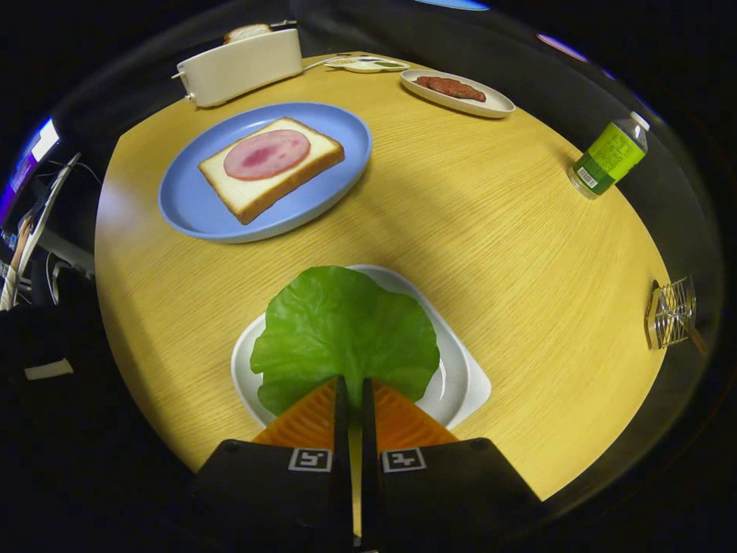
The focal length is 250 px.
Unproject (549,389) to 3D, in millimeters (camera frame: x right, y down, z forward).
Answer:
(157, 108, 153)

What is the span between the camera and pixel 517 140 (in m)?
0.271

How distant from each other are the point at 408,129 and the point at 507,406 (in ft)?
1.121

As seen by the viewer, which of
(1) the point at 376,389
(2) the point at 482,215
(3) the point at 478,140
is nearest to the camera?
(1) the point at 376,389

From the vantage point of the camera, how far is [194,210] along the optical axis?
182 millimetres

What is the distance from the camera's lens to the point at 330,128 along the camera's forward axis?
0.221 m

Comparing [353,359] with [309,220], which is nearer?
[353,359]

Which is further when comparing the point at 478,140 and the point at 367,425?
the point at 478,140

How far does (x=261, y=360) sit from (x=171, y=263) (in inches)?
5.52

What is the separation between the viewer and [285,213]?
18.5 centimetres

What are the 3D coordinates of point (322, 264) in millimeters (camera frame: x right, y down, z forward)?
(-34, -10, 182)

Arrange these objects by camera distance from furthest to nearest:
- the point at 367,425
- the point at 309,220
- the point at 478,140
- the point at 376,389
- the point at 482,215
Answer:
the point at 478,140 > the point at 482,215 > the point at 309,220 > the point at 376,389 > the point at 367,425

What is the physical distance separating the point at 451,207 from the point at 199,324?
23.8 cm

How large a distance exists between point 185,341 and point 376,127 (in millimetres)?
319

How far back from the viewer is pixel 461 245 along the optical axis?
0.197 meters

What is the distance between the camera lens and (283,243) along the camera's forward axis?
188 millimetres

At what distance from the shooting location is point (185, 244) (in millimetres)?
183

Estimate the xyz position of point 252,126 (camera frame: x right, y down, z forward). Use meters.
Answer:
(-0.131, -0.202, 0.219)

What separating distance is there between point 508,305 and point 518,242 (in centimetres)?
7.2

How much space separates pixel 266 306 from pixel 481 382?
163 mm

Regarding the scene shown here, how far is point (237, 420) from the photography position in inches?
5.27

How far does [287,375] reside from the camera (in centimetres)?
13.3

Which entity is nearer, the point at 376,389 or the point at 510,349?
the point at 376,389
